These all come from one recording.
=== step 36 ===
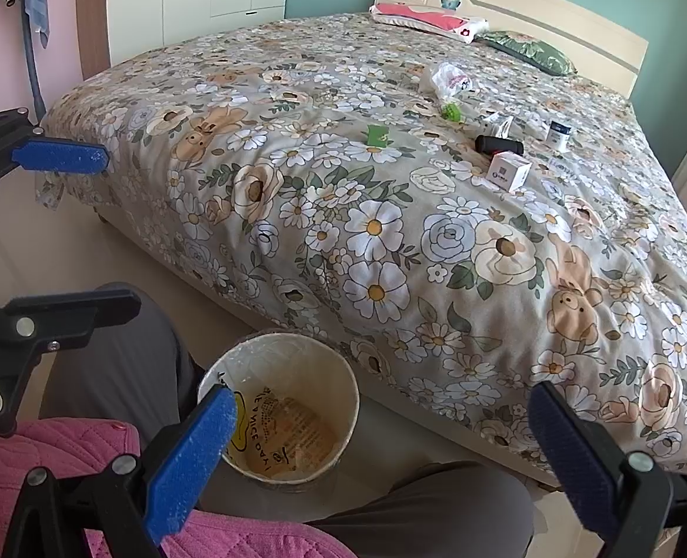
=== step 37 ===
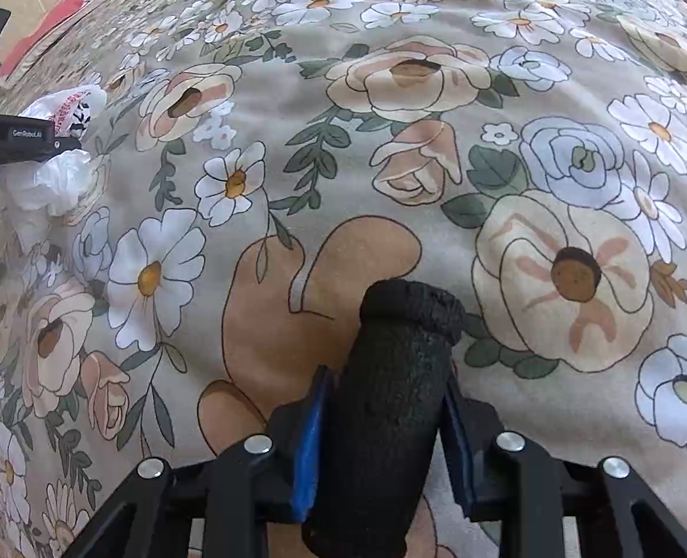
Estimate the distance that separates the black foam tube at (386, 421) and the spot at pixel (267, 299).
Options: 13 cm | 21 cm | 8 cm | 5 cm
8 cm
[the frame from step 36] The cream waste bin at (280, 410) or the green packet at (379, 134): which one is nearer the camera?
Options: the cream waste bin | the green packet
the green packet
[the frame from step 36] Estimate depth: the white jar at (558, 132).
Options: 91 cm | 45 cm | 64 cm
64 cm
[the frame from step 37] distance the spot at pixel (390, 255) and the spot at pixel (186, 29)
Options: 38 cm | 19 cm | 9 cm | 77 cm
38 cm
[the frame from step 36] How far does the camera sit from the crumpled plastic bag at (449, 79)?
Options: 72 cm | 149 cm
72 cm
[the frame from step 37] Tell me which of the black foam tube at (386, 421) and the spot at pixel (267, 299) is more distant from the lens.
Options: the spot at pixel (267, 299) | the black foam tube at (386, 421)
the spot at pixel (267, 299)
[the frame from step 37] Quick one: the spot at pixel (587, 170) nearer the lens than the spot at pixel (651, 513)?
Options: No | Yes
No
